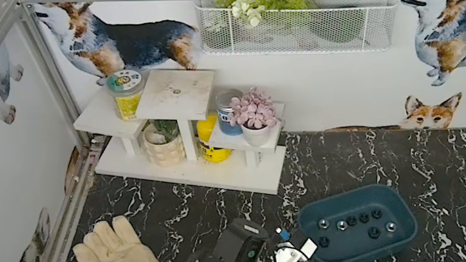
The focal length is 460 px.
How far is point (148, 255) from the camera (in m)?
0.993
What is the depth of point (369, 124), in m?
1.275
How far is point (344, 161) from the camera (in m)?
1.190
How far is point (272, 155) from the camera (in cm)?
117.5
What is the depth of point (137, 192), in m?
1.122
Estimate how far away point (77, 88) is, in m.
1.127
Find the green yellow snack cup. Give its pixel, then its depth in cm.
(126, 85), 99.5 cm
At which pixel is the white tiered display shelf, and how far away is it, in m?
(176, 138), 1.108 m
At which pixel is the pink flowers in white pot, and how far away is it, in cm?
(254, 112), 91.5 cm
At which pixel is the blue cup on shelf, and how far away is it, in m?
(223, 97), 0.985 m
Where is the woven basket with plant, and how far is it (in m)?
(164, 146), 1.105 m
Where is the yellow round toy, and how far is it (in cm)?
(206, 127), 106.5 cm
